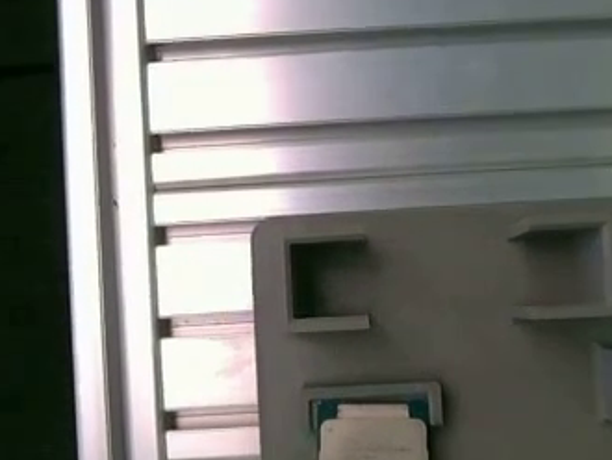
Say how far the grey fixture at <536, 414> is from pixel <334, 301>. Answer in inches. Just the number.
3.8

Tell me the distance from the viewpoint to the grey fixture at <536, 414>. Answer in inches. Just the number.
11.8

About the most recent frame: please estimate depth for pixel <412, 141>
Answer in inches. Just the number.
12.6

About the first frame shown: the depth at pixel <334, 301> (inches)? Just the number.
12.2

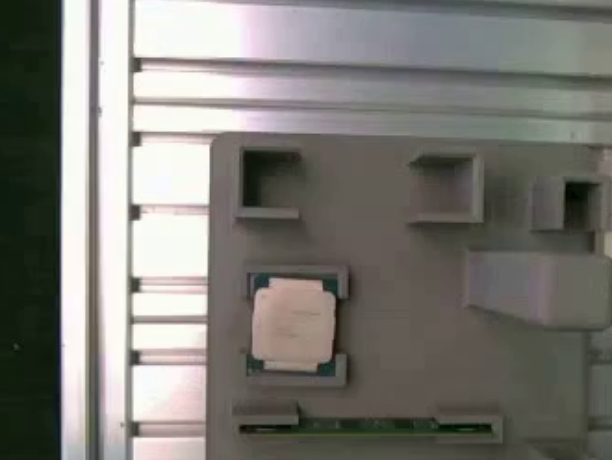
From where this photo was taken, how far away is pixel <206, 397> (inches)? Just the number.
12.3

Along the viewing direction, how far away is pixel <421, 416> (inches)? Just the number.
12.0

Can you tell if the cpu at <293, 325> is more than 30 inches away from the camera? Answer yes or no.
no

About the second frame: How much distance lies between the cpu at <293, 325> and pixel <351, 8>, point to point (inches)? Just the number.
5.8

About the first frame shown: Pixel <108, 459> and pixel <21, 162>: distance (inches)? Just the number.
38.4

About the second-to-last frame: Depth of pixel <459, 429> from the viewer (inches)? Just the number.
11.9

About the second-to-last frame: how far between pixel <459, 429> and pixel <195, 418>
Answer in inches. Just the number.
4.4

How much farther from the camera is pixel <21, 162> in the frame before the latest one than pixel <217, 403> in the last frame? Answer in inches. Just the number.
34.8

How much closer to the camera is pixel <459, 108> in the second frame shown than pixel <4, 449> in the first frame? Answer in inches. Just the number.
32.3

